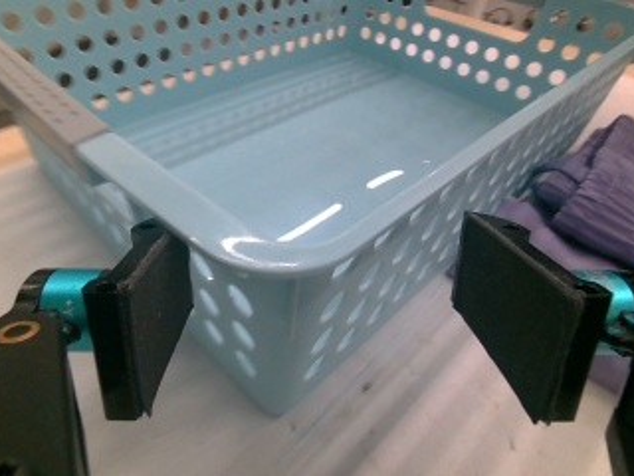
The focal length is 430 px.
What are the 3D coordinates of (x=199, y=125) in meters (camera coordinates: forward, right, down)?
(0.260, -0.073, -0.069)

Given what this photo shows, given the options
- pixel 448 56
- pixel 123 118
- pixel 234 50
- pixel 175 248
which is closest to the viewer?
pixel 175 248

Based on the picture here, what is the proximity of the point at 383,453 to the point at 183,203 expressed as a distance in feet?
0.33

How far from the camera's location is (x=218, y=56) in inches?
10.91

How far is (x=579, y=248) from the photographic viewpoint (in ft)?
0.62

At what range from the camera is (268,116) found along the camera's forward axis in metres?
0.28

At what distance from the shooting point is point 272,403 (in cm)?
13.4

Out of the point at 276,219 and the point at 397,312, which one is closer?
the point at 397,312

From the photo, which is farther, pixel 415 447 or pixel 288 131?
pixel 288 131

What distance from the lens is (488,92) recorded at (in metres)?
0.32

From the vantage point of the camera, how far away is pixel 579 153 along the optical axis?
0.735 ft

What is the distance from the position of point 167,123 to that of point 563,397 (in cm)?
24.5

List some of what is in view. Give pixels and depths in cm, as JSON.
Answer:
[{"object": "gathered waistband", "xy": [629, 179], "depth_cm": 20.8}]

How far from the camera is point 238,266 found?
7.5cm

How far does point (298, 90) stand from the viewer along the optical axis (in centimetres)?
30.9

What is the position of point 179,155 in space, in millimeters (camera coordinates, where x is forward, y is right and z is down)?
(237, -78, -46)

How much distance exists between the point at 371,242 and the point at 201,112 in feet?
0.73

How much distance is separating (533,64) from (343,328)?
0.26 metres
